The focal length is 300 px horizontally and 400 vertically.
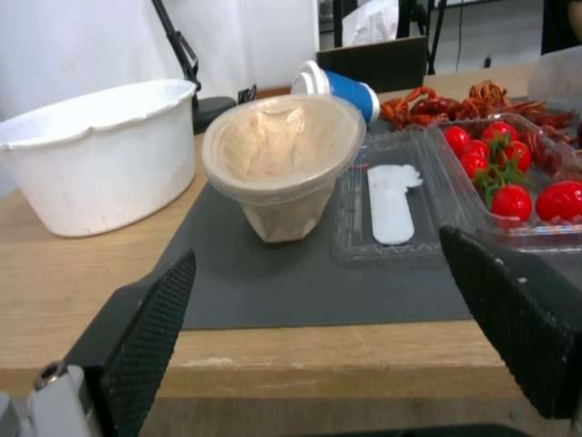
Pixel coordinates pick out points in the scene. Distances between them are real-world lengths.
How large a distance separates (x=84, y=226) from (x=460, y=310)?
14.18 inches

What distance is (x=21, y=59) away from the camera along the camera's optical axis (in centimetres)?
79.8

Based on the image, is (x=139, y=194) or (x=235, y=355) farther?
(x=139, y=194)

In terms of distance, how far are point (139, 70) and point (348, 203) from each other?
2.369 ft

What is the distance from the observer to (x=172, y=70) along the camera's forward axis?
77.6 centimetres

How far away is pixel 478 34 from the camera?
2.563 metres

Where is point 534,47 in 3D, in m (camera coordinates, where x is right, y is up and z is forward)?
(2.085, 1.122, 2.526)

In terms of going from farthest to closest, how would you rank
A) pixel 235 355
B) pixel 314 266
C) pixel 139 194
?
1. pixel 139 194
2. pixel 314 266
3. pixel 235 355

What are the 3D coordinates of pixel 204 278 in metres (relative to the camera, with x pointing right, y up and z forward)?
(-0.073, -0.036, 0.250)

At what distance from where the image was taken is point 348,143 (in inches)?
9.37

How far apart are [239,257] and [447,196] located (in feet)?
0.631

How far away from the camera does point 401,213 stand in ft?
0.897

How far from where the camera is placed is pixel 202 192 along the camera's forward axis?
37.6cm

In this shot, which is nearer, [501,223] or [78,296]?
[501,223]

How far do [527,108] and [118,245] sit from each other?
1.737ft

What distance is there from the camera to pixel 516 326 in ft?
0.261

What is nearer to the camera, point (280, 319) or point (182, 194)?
point (280, 319)

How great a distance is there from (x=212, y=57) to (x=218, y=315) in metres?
0.667

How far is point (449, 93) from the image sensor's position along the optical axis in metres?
0.589

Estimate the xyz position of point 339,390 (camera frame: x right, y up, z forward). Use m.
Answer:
(0.029, -0.076, 0.179)

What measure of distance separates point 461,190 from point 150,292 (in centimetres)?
24.6

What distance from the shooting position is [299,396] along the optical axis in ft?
0.601

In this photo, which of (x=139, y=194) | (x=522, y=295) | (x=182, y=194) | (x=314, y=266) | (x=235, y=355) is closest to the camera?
(x=522, y=295)
